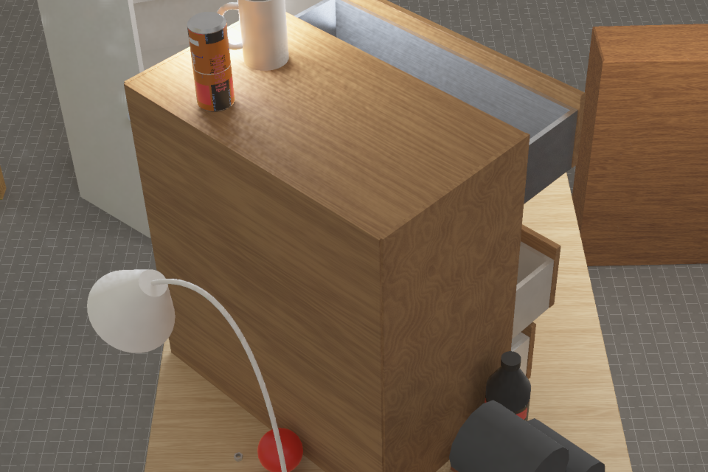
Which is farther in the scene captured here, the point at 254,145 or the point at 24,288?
the point at 24,288

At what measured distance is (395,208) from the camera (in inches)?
60.71

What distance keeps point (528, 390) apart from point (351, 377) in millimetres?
304

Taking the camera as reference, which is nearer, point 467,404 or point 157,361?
point 467,404

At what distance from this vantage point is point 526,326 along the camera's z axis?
196.0cm

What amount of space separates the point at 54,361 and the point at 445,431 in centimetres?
142.0

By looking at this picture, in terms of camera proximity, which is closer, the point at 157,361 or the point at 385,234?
the point at 385,234

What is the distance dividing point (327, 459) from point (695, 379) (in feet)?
4.33

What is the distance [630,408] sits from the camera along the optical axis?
9.347 ft

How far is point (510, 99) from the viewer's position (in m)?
1.83

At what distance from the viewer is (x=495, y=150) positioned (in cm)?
162.7

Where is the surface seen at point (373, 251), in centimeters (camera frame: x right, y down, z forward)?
(2.4, 2.0, 152.0)

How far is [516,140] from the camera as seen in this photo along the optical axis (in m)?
1.64

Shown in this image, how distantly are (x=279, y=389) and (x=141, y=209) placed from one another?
1481 millimetres

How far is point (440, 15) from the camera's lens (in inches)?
164.54

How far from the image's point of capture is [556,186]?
2.46 meters

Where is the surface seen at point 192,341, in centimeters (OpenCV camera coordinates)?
(-27.0, 17.7, 205.0)
